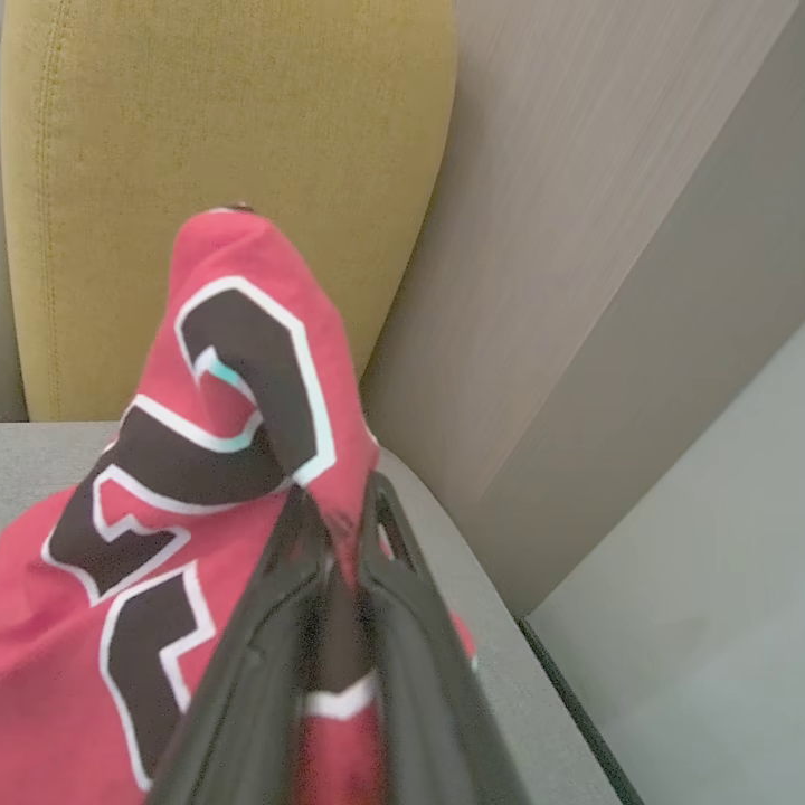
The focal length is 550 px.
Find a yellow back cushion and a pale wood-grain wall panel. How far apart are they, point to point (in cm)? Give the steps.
Yellow back cushion: at (221, 113), depth ≈ 33.2 cm
Pale wood-grain wall panel: at (569, 223), depth ≈ 35.7 cm
Offset across the image ≈ 22.9 cm
Depth offset = 35.7 - 33.2 = 2.5 cm
Total distance = sqrt(offset across the image^2 + depth offset^2) = sqrt(22.9^2 + 2.5^2) = 23.0 cm
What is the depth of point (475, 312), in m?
0.440
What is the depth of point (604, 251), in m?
0.336
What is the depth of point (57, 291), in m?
0.397
